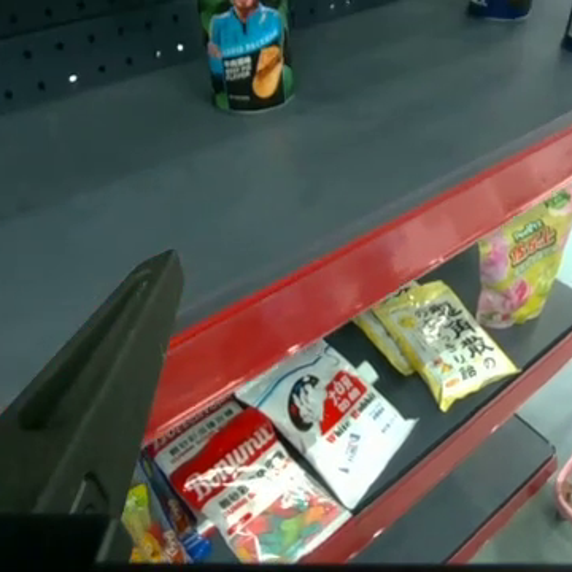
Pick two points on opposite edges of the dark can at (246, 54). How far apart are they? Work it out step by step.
Actual size ~ 5.7 cm
Endpoints: (209, 57), (286, 51)
Size in the image = sqrt((286 - 209)**2 + (57 - 51)**2) = 77 px
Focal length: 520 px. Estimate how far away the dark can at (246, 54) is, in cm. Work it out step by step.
Depth = focal length * actual size / size in the image = 520 * 5.7 / 77 = 38.5 cm
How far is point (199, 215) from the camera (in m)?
0.311
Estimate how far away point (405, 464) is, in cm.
62.8
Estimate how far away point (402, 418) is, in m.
0.659
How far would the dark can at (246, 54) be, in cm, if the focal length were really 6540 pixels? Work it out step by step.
Depth = focal length * actual size / size in the image = 6540 * 5.7 / 77 = 484.1 cm
